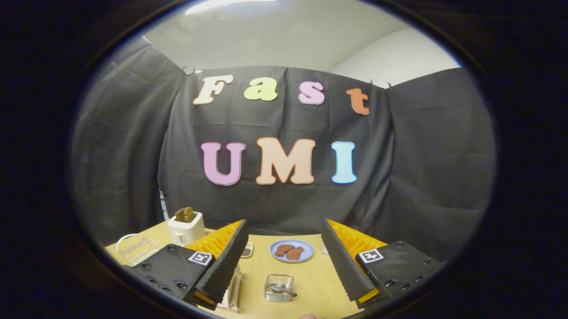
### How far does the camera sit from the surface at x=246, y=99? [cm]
89.2

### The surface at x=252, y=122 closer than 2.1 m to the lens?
yes

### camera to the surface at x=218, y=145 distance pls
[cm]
85.9

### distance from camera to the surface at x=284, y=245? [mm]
615

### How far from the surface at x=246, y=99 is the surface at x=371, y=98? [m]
0.986

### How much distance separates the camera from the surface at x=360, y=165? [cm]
89.1

